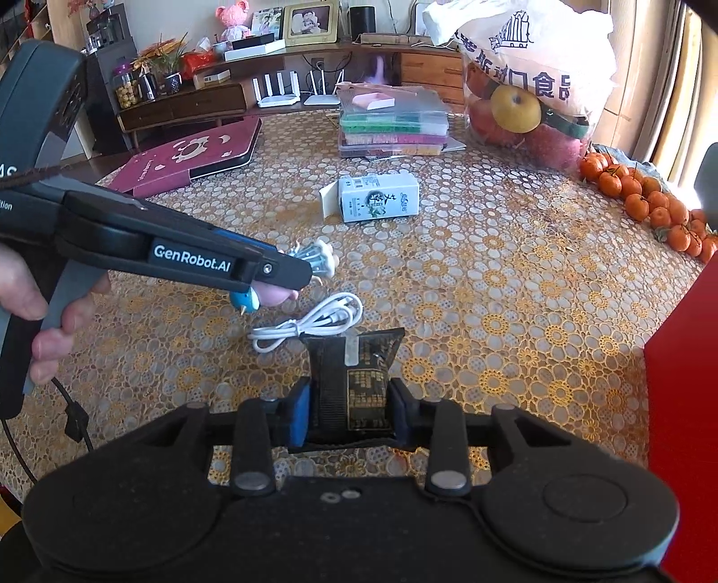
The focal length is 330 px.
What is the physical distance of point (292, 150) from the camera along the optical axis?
0.415 meters

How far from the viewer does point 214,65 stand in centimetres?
137.0

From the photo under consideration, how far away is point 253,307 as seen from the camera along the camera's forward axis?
194 mm

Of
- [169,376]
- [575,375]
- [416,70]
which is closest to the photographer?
[575,375]

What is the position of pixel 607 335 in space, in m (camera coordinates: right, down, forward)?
(0.197, 0.023, 0.203)

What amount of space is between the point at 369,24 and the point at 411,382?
180.7cm

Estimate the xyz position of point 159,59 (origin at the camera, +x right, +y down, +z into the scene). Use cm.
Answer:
(-126.2, -161.4, 145.2)

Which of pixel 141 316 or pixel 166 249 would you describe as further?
pixel 141 316

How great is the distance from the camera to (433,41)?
0.242 m

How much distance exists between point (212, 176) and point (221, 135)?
0.103 meters

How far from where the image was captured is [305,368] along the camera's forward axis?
0.208 m

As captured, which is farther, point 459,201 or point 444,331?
point 459,201

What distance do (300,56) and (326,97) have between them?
305mm

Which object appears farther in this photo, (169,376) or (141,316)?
(141,316)

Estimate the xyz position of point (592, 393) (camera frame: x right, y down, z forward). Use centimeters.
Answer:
(16.2, 5.9, 17.7)

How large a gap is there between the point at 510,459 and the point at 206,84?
83.21 inches

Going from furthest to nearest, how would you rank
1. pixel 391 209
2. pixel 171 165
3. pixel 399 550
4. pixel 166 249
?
pixel 171 165, pixel 391 209, pixel 166 249, pixel 399 550

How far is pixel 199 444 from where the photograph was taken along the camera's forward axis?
0.071 metres

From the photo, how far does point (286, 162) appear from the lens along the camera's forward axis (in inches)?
15.48

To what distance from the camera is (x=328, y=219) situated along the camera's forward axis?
12.03 inches

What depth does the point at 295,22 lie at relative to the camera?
134.1 cm

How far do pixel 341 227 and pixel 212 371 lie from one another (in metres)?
0.168

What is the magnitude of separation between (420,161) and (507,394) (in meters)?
0.298
